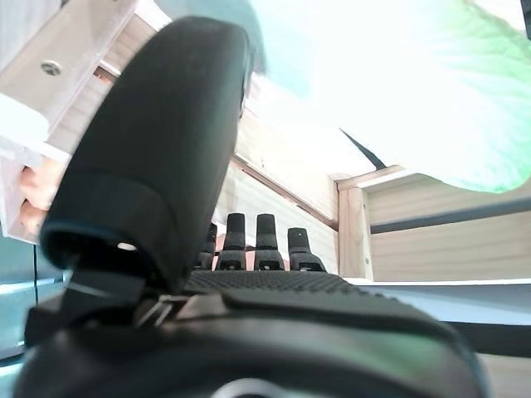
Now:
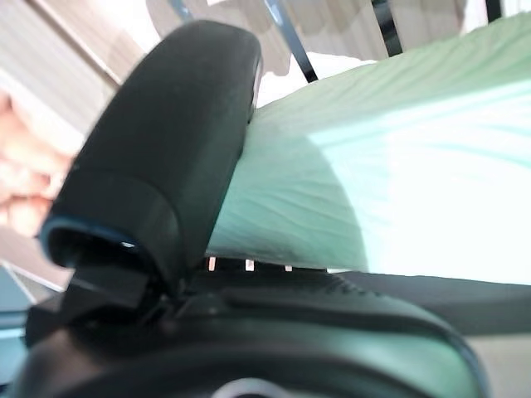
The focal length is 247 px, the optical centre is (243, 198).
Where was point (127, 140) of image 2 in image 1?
on the gripper
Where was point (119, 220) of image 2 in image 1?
on the gripper
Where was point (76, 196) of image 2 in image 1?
on the gripper
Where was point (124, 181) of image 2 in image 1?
on the gripper
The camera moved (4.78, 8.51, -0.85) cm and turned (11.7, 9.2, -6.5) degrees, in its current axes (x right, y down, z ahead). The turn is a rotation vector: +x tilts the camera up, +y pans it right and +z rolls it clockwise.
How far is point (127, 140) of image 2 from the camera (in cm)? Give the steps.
Same point in image 1: it moves with the camera, so can't triangulate
Depth ≈ 5.5 cm
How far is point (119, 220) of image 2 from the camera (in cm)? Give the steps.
Same point in image 1: it moves with the camera, so can't triangulate
Depth ≈ 4.9 cm
